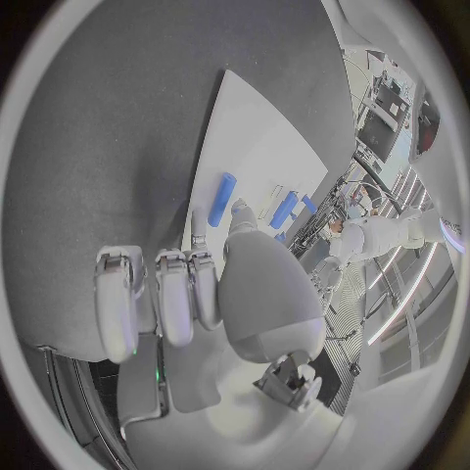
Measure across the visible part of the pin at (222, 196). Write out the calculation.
True size ≈ 5.0 cm
Endpoints: (212, 226), (230, 175)
Size in pixels = √((230 − 212)² + (226 − 175)²) = 54 px
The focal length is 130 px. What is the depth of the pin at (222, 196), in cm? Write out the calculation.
Depth = focal length × true size ÷ size in pixels = 130 × 5.0 ÷ 54 = 12.0 cm
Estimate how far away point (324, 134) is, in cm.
17.9
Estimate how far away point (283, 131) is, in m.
0.126
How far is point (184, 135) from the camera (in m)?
0.084
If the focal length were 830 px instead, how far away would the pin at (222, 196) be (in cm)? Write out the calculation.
Depth = focal length × true size ÷ size in pixels = 830 × 5.0 ÷ 54 = 76.9 cm
